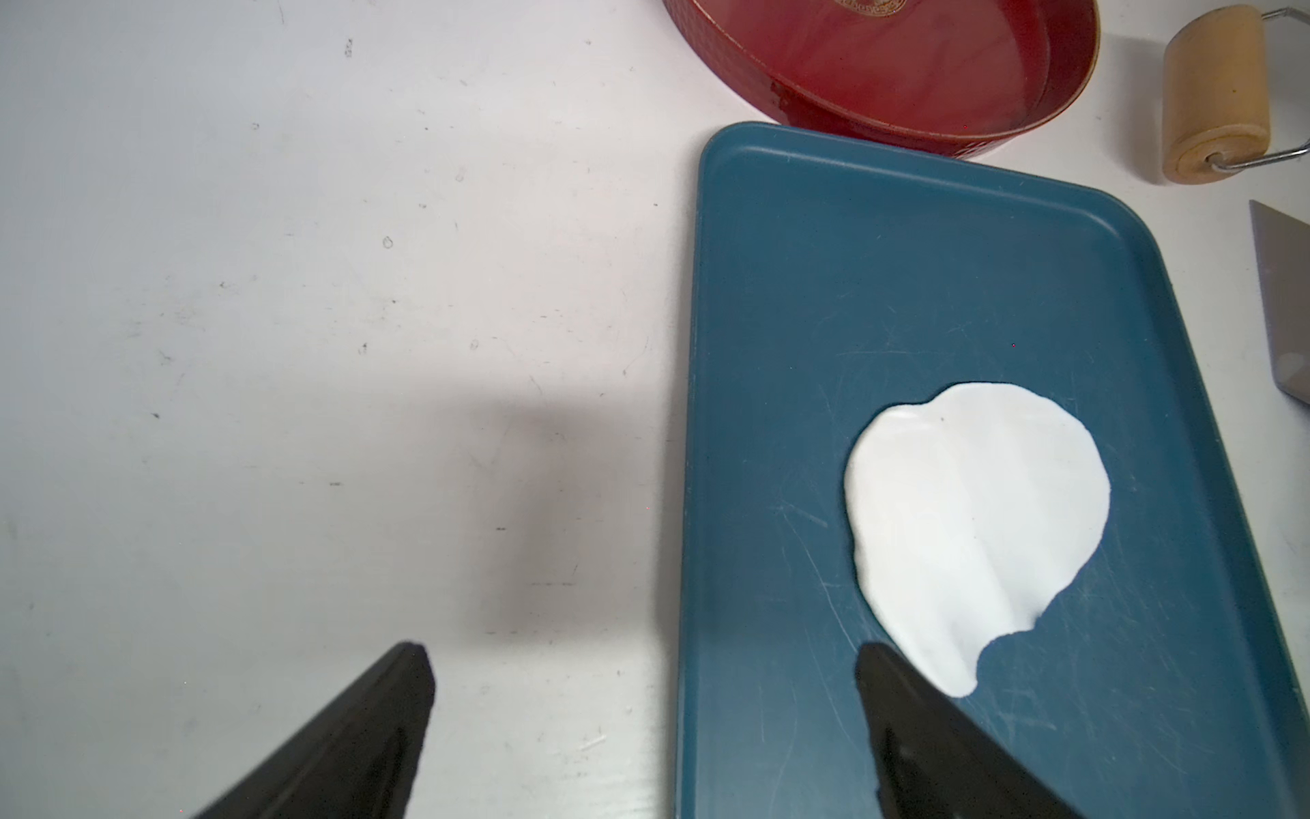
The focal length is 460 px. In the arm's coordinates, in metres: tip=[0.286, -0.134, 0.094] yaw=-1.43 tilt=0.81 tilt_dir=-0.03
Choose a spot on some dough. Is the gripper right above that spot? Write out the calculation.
Dough: pixel (978, 523)
Spot straight below the gripper: (609, 618)
Error right in the image ~ 0.156 m
Error up in the image ~ 0.032 m
Image right, in the arm's axes = (cos(yaw), sin(yaw)) = (cos(-1.43), sin(-1.43)) = (0.140, -0.990)
Image up, in the arm's axes = (-sin(yaw), cos(yaw)) = (0.990, 0.140)
Move = error right * image right + error up * image up = 0.156 * (0.140, -0.990) + 0.032 * (0.990, 0.140) = (0.054, -0.150) m
Goal = tip + move = (0.286, -0.134) + (0.054, -0.150) = (0.340, -0.284) m
Distance to move = sqrt(0.054**2 + (-0.150)**2) = 0.159 m
Lined up (within 0.02 m)? 0.159 >= 0.02, so no
